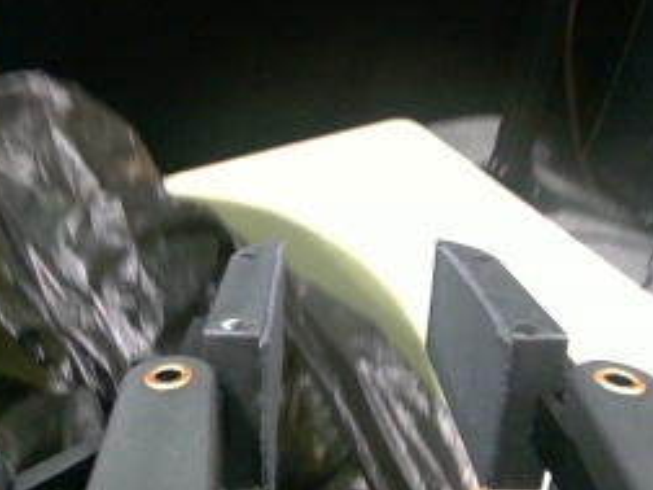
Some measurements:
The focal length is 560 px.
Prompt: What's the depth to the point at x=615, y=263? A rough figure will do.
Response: 151 cm.

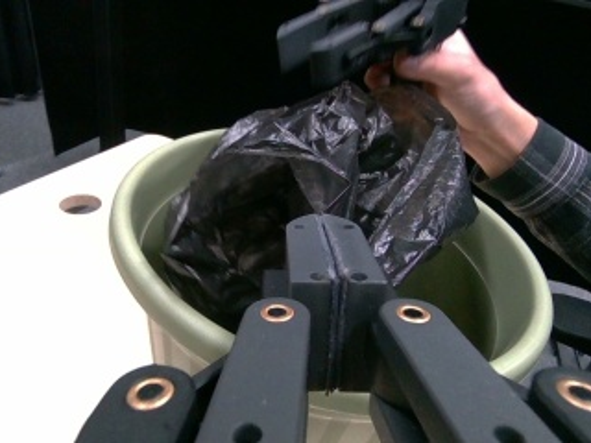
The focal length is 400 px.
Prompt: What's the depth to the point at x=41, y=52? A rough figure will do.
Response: 129 cm.

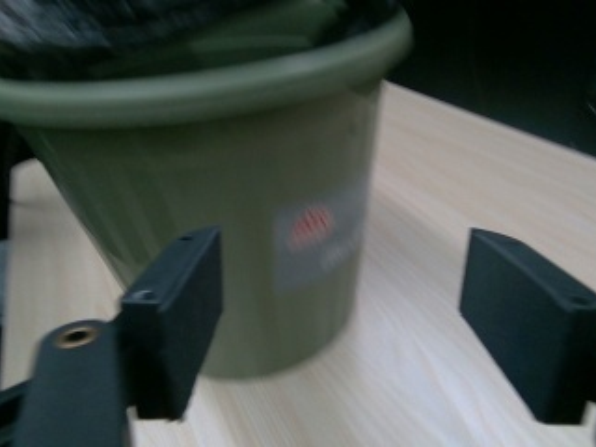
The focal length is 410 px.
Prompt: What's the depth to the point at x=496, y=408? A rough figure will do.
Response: 24 cm.

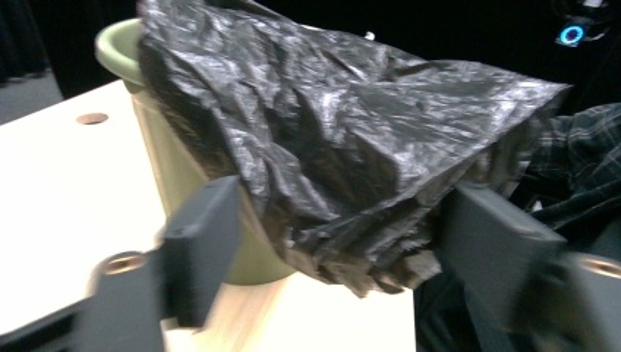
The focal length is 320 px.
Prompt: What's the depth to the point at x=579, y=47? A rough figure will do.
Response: 112 cm.

